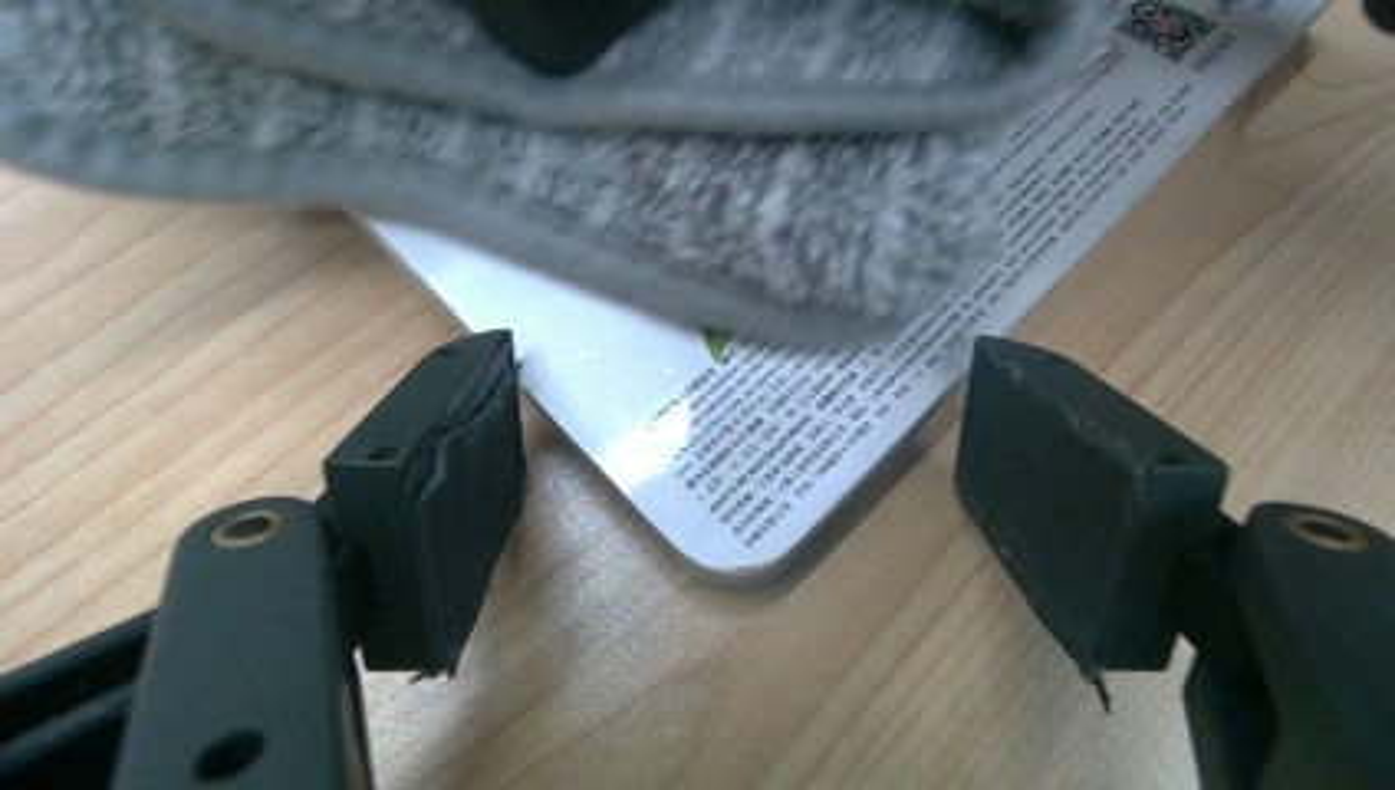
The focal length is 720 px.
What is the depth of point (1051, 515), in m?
0.08
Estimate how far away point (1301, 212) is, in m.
0.13
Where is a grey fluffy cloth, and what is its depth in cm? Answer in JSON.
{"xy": [735, 176], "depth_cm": 9.7}
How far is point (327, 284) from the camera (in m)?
0.12
